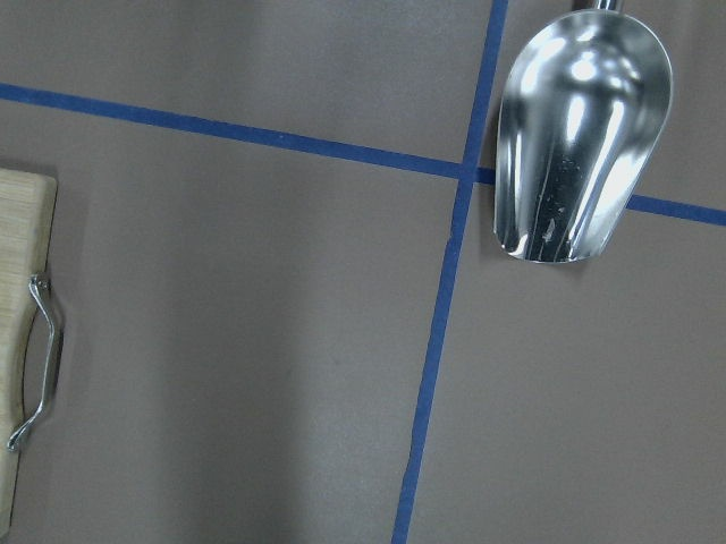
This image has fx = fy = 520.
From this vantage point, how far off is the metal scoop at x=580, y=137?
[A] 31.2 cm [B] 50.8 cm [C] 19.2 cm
[A]
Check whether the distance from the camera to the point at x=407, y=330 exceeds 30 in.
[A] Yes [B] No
[B]
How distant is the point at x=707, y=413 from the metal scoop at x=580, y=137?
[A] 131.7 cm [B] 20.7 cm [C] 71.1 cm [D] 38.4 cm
[B]
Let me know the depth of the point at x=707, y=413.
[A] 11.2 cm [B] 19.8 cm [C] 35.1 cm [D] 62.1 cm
[C]
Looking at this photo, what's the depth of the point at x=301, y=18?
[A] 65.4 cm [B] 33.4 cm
[B]
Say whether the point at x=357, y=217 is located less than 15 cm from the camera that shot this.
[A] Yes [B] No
[B]
